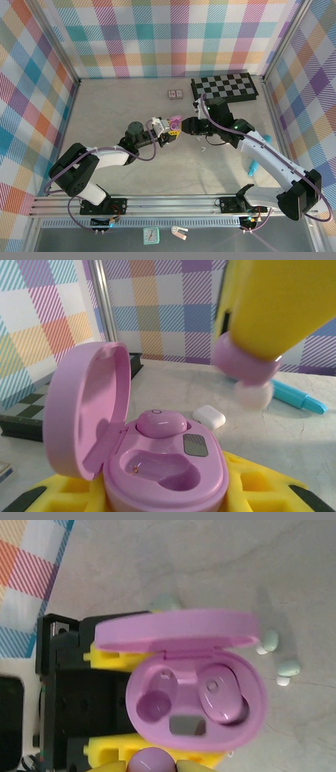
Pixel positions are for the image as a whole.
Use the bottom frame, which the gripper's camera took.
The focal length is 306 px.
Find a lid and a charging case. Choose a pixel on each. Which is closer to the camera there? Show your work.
Lid: pixel (177, 626), depth ≈ 9.1 cm
Charging case: pixel (196, 701), depth ≈ 12.0 cm
Comparison: 9.1 < 12.0
Closer to the camera: lid
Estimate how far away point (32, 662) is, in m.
0.168
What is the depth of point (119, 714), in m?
0.182
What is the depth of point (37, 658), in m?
0.168
